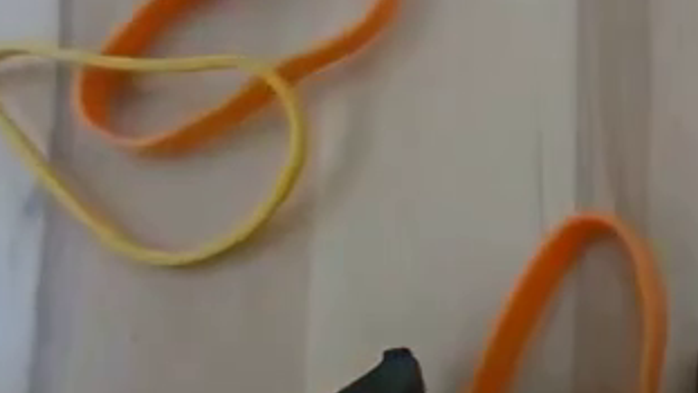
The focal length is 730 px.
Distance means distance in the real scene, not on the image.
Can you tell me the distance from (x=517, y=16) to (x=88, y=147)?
0.263ft

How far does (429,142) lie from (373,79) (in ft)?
0.050

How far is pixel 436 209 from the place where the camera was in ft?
0.389

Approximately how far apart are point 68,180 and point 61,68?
22 millimetres

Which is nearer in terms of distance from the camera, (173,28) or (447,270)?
(447,270)

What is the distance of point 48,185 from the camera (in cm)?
14.2

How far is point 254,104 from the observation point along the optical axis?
0.133 metres

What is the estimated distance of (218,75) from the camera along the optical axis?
0.454 ft

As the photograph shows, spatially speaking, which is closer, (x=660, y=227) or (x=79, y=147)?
(x=660, y=227)

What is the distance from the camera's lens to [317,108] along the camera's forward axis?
130mm

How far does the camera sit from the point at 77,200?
0.139 m

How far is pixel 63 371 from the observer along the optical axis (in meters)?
0.134

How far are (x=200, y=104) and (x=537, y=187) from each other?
6.2cm

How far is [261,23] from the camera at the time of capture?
0.138m

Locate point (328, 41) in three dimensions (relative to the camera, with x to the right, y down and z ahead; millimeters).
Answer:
(-3, -26, 129)

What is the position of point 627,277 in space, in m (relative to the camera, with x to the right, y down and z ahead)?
(0.042, 0.012, 0.105)
